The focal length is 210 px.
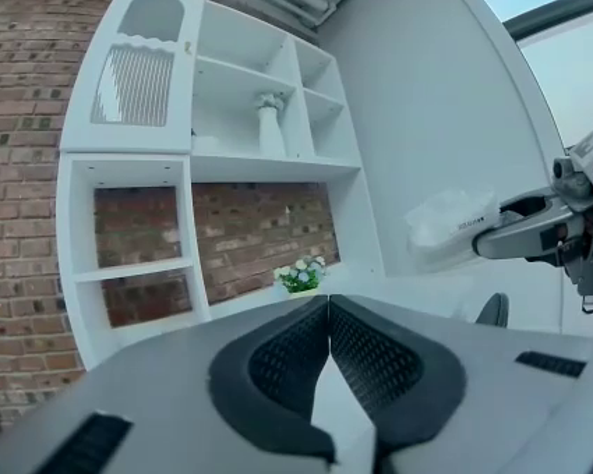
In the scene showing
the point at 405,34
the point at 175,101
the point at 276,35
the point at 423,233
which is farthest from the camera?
the point at 405,34

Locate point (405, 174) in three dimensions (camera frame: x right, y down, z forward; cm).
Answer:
(57.3, -31.5, 98.0)

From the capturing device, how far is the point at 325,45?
1.187 m

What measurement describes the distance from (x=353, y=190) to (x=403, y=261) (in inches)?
20.57

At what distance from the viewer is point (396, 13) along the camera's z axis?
719 mm

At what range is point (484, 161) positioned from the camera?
0.661 meters

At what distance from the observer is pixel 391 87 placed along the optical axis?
0.907 metres

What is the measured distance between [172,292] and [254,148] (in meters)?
0.631

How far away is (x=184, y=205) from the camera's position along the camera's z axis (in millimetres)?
483

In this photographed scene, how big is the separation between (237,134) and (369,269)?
0.825 meters

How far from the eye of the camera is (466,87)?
0.617m

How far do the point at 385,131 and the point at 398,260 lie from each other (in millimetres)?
743

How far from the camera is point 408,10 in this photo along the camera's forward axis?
0.665 m

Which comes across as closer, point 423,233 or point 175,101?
point 423,233

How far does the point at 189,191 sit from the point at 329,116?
0.784m

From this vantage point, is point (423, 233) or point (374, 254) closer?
point (423, 233)

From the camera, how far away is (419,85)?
30.92 inches

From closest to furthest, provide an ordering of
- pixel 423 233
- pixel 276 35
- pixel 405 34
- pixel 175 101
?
pixel 423 233 < pixel 175 101 < pixel 276 35 < pixel 405 34

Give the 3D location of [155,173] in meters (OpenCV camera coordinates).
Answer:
(-0.383, -0.154, 0.504)

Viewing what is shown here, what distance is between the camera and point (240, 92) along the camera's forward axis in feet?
2.161

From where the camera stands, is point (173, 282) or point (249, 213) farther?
point (249, 213)

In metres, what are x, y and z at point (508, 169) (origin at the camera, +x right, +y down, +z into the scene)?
(0.886, -0.243, 0.591)

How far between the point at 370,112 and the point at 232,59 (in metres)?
0.820
